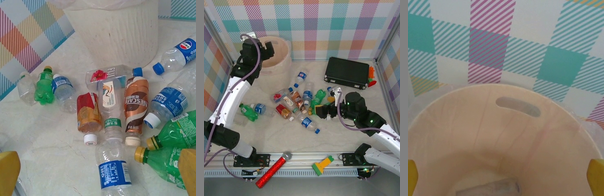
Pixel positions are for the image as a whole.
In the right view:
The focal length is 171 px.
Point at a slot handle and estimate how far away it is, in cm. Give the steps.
Pixel: (518, 107)
Opposite edges: (496, 99), (540, 112)
Apparent span = √((540 - 496)² + (112 - 99)²) = 46 px
Physical span ≈ 8.6 cm
Distance from the camera = focal length × physical span / apparent span = 171 × 8.6 / 46 = 32.0 cm
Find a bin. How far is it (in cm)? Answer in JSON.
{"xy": [472, 130], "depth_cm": 35.8}
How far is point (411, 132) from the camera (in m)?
0.21
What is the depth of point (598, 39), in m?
0.34
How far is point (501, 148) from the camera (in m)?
0.41
